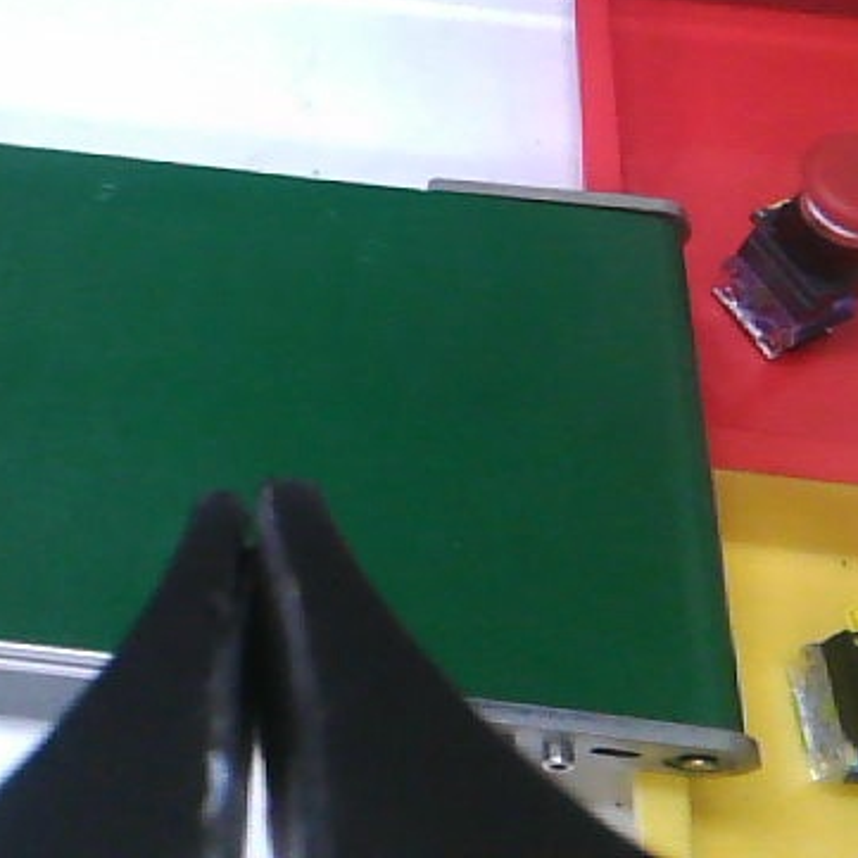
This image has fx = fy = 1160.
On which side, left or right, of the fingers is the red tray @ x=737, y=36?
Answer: right
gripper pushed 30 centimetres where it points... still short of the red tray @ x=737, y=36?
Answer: Yes
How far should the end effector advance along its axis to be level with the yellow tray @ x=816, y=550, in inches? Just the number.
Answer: 8
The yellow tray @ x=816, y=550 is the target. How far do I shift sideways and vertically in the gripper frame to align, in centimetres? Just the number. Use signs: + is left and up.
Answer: [-17, -13]
